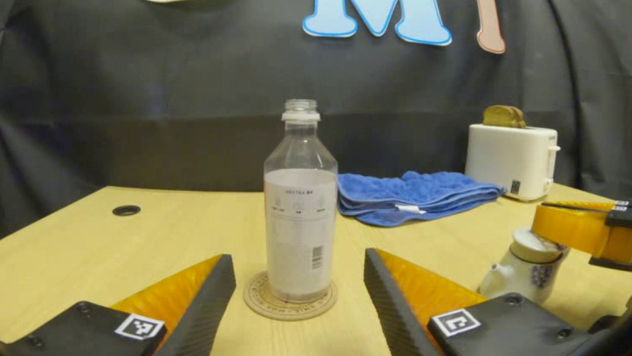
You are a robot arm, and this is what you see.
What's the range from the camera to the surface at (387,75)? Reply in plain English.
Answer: In this image, the depth of the surface at (387,75) is roughly 54.8 centimeters.
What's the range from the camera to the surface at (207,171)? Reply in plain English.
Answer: In this image, the depth of the surface at (207,171) is roughly 55.5 centimeters.
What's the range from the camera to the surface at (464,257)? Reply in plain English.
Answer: In this image, the depth of the surface at (464,257) is roughly 31.6 centimeters.
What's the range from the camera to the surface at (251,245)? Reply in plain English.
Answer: In this image, the depth of the surface at (251,245) is roughly 37.2 centimeters.
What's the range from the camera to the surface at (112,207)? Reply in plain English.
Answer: In this image, the depth of the surface at (112,207) is roughly 43.6 centimeters.
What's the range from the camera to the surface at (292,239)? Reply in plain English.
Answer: In this image, the depth of the surface at (292,239) is roughly 21.8 centimeters.
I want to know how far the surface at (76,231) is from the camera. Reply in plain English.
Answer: The surface at (76,231) appears at a camera distance of 31.3 centimeters.
